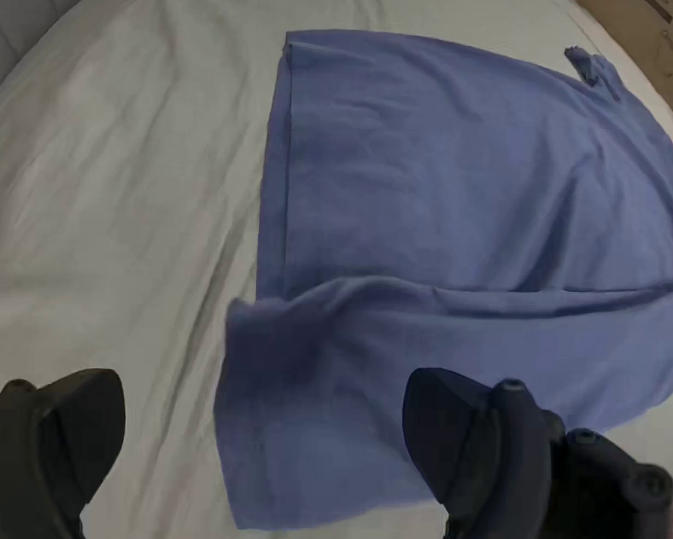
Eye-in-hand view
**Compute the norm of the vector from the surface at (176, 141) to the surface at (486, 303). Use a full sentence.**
Going straight from the surface at (176, 141) to the surface at (486, 303) covers 24.1cm.

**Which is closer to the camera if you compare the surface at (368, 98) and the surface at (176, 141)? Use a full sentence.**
Comparing the surface at (368, 98) with the surface at (176, 141), the nearer to the camera is the surface at (176, 141).

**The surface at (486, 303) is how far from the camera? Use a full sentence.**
The surface at (486, 303) appears at a camera distance of 18.4cm.

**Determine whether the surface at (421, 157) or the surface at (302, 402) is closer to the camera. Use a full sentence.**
Out of the surface at (421, 157) and the surface at (302, 402), closest to the camera is the surface at (302, 402).

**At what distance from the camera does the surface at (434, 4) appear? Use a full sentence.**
The surface at (434, 4) sits 31.9cm from the camera.

